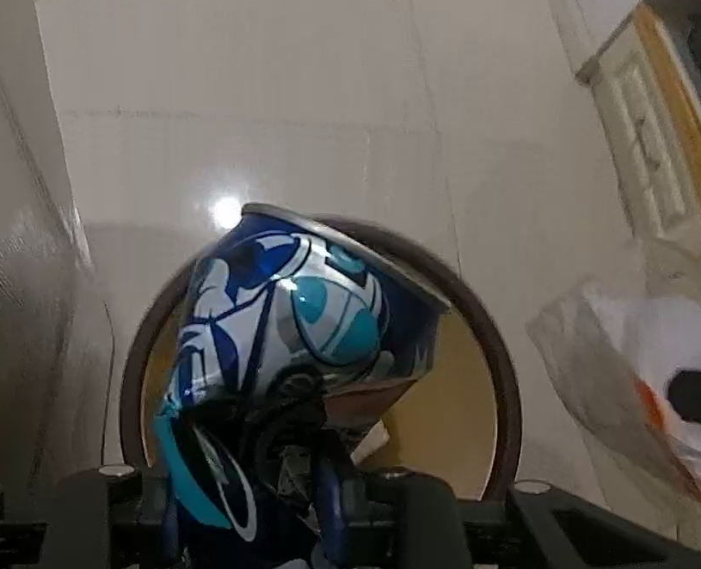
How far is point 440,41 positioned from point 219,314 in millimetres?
1223

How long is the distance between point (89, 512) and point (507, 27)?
1.395m

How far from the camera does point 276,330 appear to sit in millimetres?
110

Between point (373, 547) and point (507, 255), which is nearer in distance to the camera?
point (373, 547)

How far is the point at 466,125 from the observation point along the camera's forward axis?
1152 mm

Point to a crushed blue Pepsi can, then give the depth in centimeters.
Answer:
(302, 330), 11.1 centimeters

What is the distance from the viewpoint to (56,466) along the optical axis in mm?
493

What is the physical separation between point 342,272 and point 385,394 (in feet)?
0.091

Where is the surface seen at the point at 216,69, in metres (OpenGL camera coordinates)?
(-0.223, 0.371, -1.042)

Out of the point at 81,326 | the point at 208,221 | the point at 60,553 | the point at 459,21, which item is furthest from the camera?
the point at 459,21

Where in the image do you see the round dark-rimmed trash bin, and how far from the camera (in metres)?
[504, 382], 0.406 metres

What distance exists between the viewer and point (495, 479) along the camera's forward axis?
1.276ft

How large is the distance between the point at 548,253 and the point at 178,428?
106.9cm

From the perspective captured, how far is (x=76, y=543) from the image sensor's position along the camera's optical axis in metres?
0.074

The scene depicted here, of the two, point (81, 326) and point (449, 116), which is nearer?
point (81, 326)

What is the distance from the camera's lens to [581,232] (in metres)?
1.144

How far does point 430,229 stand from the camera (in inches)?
41.33

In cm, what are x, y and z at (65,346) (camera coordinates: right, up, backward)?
(-24.0, -5.3, -50.5)

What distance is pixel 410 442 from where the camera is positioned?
518 mm
